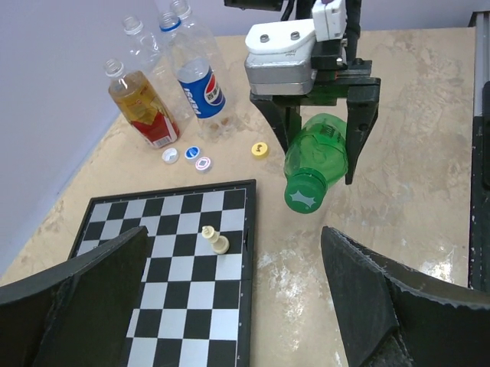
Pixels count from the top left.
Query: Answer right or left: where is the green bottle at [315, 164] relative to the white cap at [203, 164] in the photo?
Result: right
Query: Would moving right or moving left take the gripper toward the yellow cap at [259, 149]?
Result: right
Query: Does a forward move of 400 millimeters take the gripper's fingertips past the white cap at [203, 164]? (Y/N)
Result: Y
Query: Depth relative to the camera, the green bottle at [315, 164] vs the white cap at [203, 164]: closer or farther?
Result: closer
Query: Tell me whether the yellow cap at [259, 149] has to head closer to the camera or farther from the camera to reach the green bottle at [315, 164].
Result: closer
